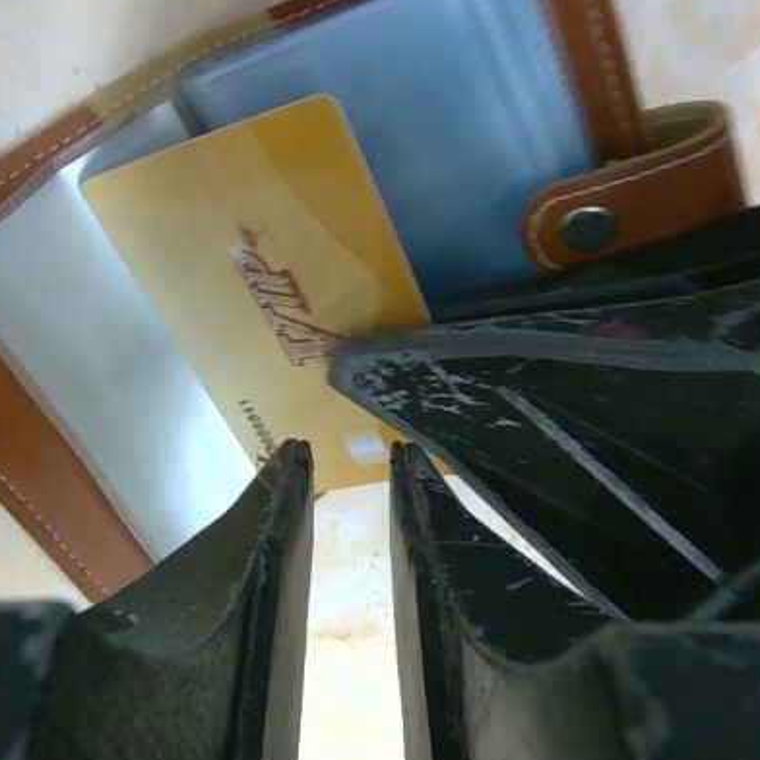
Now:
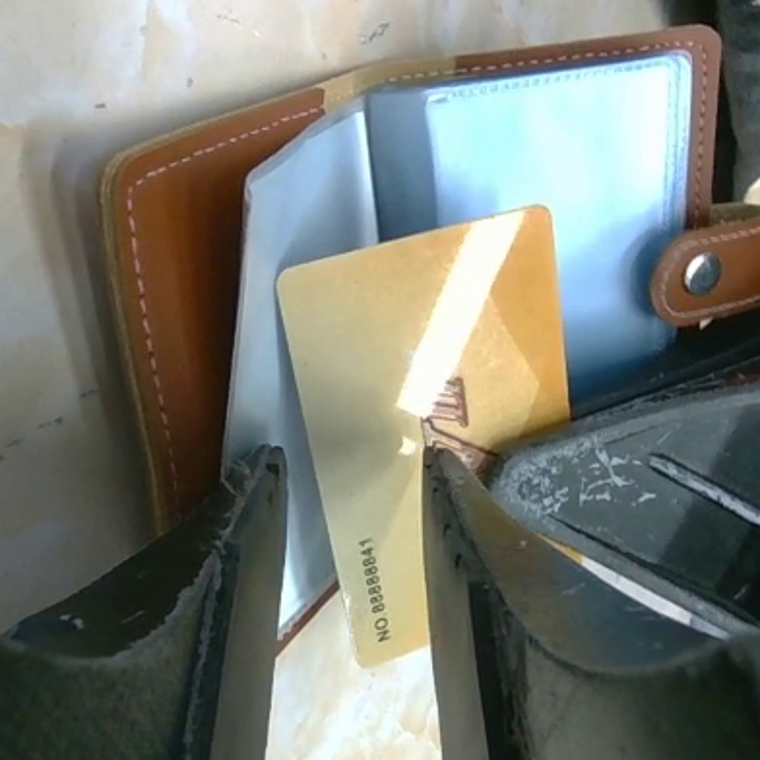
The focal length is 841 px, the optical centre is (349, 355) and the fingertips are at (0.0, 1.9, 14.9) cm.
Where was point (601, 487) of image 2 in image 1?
[446, 400]
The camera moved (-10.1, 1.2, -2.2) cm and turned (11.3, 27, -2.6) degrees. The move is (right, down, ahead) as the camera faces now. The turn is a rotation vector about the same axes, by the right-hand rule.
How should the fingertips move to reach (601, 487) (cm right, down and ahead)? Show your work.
Same point in image 1: (446, 400)
Lens distortion: small
Corrected for the turn = (446, 400) rotated by (-11.3, -27, 2.6) degrees = (24, 577)
Parallax in x = 24 - 601 = -577 px
Pixels from centre = 24 - 349 = -325 px
Depth = (focal length * move right - pixels from centre * move ahead) / parallax = (841 * (-10.1) - (-325) * (-2.2)) / (-577) = (-8494.1 - 715) / (-577) = -9209.1 / (-577) = 16.0 cm
Right of the camera = (x - centre x) * depth / focal length = (601 - 349) * 16.0 / 841 = 4.8 cm
Down from the camera = (y - centre y) * depth / focal length = (487 - 355) * 16.0 / 841 = 2.5 cm
From the fingertips = (right, down, depth) - fingertips = (4.8, 2.5, 16.0) - (0.0, 1.9, 14.9) = (4.8, 0.6, 1.1) cm
Would closing now pinch that exact spot? maybe
